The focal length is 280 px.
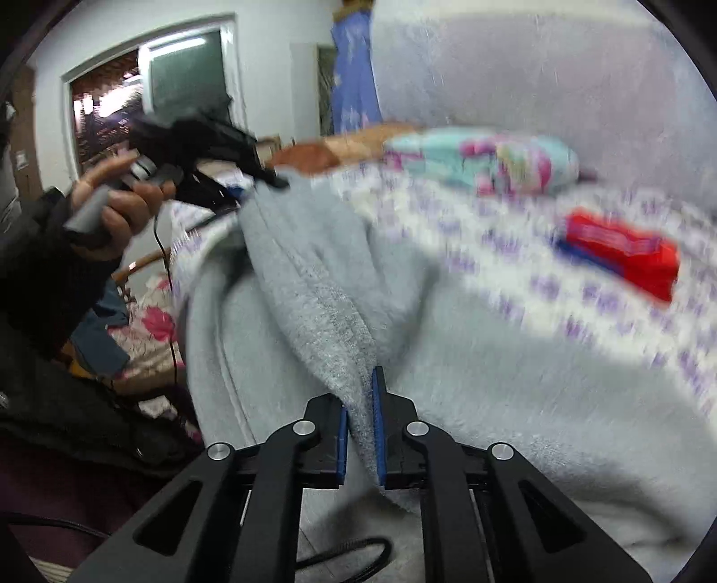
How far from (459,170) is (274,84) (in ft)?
5.196

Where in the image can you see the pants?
(313, 292)

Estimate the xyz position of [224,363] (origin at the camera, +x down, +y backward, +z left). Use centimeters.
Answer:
(4.1, -17.9, 9.5)

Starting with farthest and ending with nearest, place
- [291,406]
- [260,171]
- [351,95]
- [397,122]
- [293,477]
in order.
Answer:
1. [351,95]
2. [397,122]
3. [260,171]
4. [291,406]
5. [293,477]

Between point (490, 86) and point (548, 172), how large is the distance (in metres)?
0.464

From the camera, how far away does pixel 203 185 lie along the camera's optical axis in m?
0.252

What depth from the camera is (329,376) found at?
0.364 ft

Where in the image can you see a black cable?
(174, 362)

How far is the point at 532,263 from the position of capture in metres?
0.294

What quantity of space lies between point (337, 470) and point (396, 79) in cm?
132.4

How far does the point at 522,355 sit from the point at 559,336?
0.173 feet

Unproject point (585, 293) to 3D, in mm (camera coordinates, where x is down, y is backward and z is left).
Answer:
(-15, -238, -262)

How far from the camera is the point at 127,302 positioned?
600 millimetres

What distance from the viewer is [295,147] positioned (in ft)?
2.615

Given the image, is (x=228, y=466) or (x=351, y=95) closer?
(x=228, y=466)

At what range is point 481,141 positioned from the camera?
474 millimetres

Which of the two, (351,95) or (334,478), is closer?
(334,478)

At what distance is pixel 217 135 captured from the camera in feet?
0.617

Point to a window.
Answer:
(134, 90)

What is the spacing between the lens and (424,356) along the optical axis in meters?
0.202
